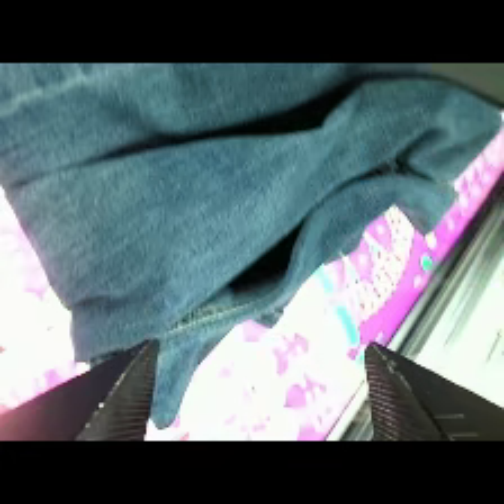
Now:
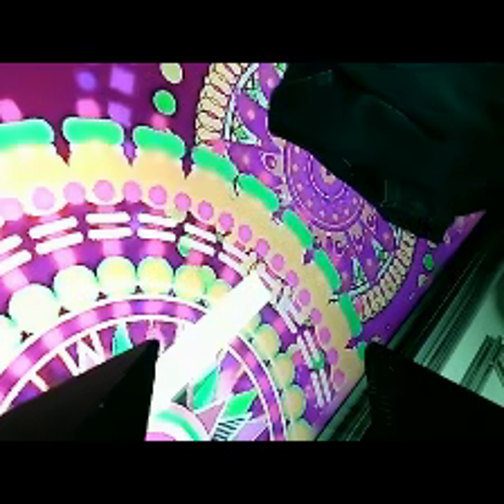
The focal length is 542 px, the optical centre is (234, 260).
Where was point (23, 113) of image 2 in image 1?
out of view
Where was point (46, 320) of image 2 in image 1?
out of view
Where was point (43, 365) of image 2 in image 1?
out of view
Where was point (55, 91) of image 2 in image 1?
out of view
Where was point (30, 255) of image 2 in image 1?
out of view
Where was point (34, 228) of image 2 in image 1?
out of view
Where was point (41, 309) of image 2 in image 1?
out of view
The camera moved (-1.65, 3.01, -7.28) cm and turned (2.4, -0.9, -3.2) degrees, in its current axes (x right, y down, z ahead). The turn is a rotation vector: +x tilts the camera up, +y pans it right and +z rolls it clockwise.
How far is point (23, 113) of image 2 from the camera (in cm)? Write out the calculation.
Same point in image 1: out of view, so can't triangulate
Depth by eye: about 40.1 cm
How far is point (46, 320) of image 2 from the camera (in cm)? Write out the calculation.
Same point in image 1: out of view, so can't triangulate
Depth by eye: about 39.3 cm
